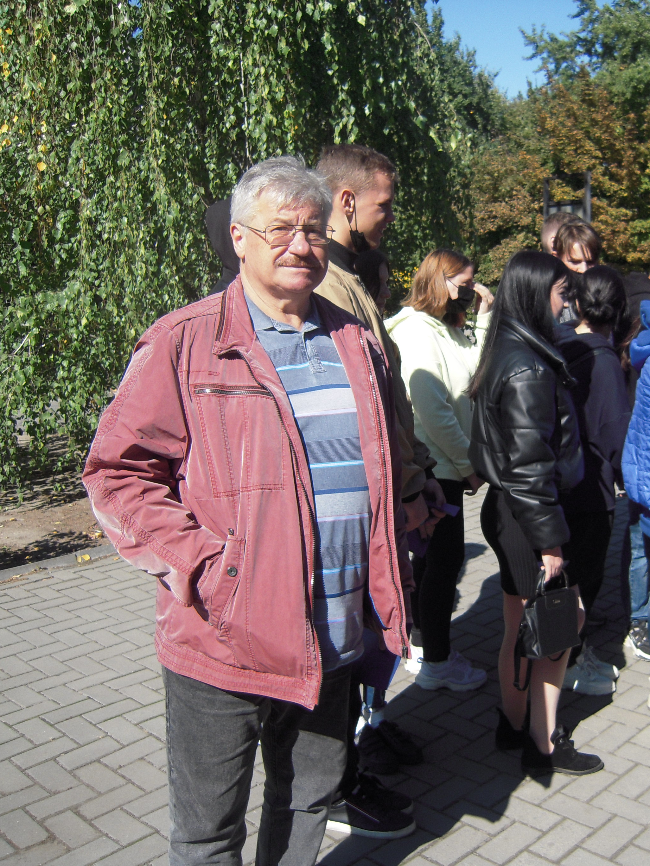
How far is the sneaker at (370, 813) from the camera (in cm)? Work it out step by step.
Opposite edges: (329, 808), (415, 824)
Actual size across the view ≈ 25.1 cm
Size in pixels = √((415 - 329)² + (824 - 808)²) = 87 px
Focal length ≈ 940 px
Distance = focal length × actual size / size in pixels = 940 × 25.1 / 87 = 271.2 cm
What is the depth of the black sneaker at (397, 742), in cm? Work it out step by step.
Opposite edges: (384, 719), (416, 764)
Actual size across the view ≈ 18.5 cm
Size in pixels = √((416 - 384)² + (764 - 719)²) = 55 px
Distance = focal length × actual size / size in pixels = 940 × 18.5 / 55 = 316.2 cm
